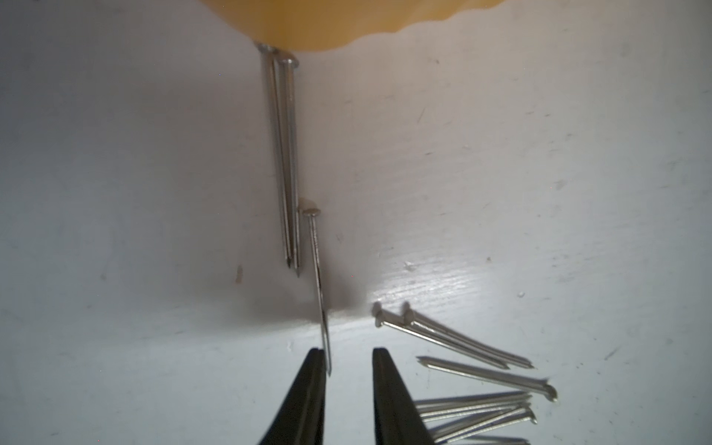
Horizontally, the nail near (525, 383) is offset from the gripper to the right.
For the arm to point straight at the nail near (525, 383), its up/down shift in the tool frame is 0.042 meters down.
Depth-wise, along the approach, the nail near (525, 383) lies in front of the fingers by 0.016 meters.
